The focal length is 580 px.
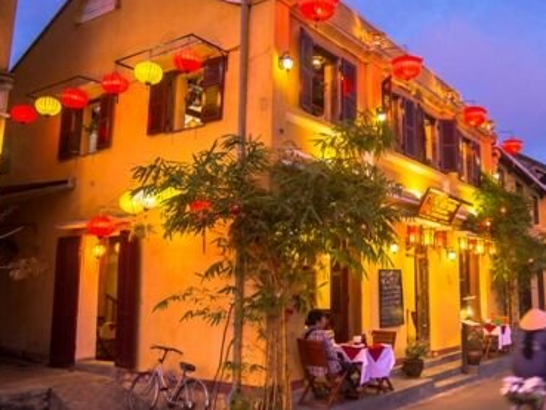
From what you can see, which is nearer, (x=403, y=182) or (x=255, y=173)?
(x=255, y=173)

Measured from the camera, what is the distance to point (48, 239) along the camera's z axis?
45.4 feet

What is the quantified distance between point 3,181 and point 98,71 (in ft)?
15.4

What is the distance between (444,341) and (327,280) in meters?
5.85

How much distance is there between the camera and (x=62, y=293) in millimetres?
12981

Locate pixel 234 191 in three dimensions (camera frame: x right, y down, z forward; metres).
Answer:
(-0.55, -0.20, 8.44)

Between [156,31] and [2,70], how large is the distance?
323cm

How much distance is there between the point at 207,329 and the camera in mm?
10234

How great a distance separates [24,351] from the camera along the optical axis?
13.8 meters

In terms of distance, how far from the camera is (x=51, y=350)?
42.4ft

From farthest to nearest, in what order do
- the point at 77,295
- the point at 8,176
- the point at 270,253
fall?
the point at 8,176 > the point at 77,295 > the point at 270,253

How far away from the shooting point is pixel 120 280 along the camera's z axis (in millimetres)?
11744

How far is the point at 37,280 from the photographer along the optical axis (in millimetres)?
13825

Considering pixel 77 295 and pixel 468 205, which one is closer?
pixel 77 295

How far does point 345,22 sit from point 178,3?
351 centimetres

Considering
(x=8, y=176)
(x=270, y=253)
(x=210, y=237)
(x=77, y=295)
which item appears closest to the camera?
(x=270, y=253)

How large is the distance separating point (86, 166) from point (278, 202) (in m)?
6.78

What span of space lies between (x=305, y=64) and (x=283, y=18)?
0.99 metres

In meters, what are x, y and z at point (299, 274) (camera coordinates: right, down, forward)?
(0.40, 1.02, 8.53)

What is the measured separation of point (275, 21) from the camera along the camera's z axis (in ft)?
33.6

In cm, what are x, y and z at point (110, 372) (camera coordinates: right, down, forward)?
(-318, 328, 1174)

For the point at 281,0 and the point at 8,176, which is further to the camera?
the point at 8,176

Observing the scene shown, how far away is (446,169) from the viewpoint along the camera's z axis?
52.4 feet
